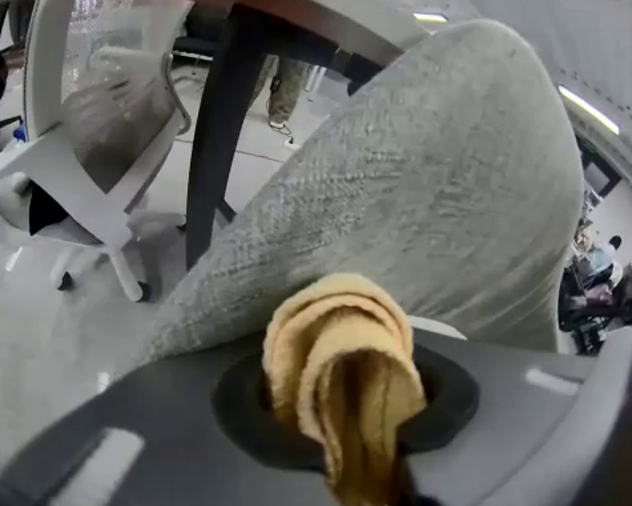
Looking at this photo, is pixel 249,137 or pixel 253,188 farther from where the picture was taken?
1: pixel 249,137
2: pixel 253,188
1
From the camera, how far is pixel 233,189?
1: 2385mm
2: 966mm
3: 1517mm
2
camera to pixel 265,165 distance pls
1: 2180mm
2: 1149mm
2
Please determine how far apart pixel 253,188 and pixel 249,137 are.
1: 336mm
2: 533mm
2
